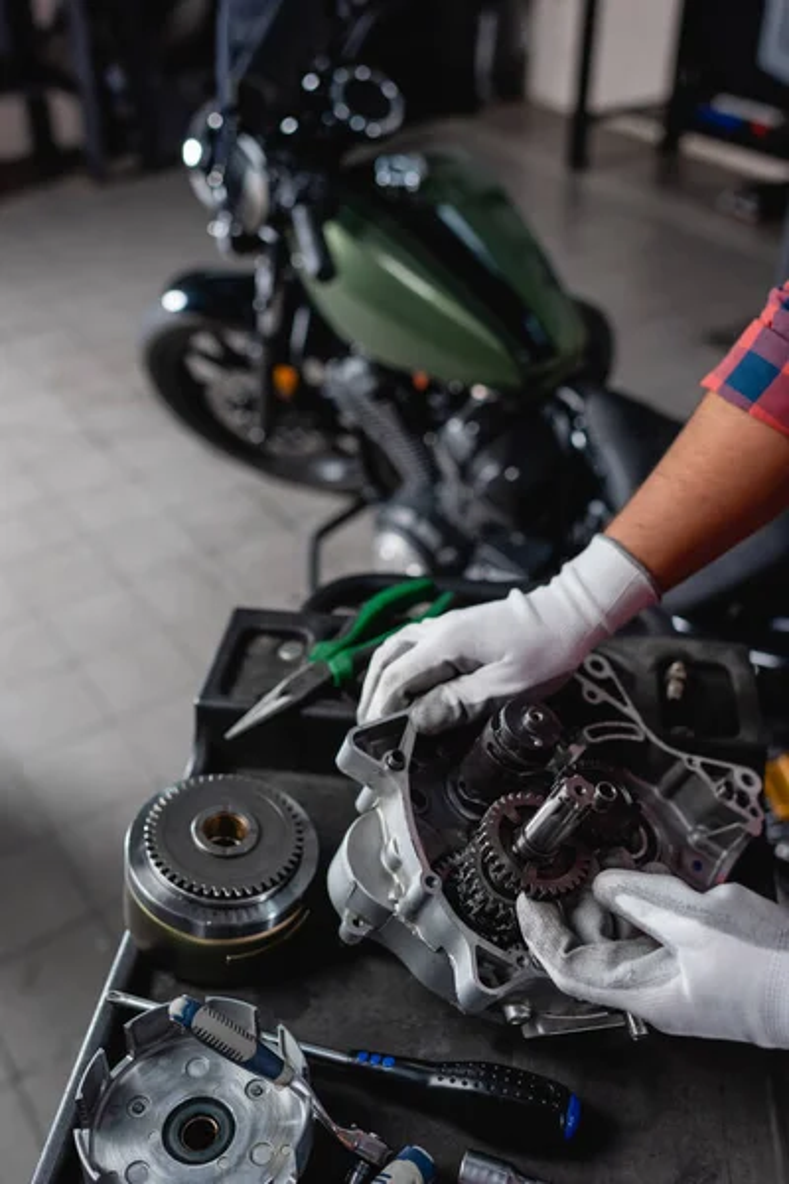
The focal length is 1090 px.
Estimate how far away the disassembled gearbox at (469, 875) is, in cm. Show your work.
Opposite edges: (345, 834), (761, 834)
Real size across the view ≈ 26.4 cm
Size in pixels = 761 - 345 = 416 px
Distance = focal length * real size / size in pixels = 1090 * 26.4 / 416 = 69.2 cm
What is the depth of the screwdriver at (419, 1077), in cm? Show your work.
Opposite edges: (117, 991), (572, 1140)
Real size across the view ≈ 27.8 cm
Size in pixels = sqrt((572 - 117)^2 + (1140 - 991)^2) = 479 px
Distance = focal length * real size / size in pixels = 1090 * 27.8 / 479 = 63.3 cm
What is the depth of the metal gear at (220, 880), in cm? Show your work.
Opposite edges: (220, 773), (220, 985)
Real size across the view ≈ 13.5 cm
Size in pixels = 985 - 773 = 212 px
Distance = focal length * real size / size in pixels = 1090 * 13.5 / 212 = 69.4 cm
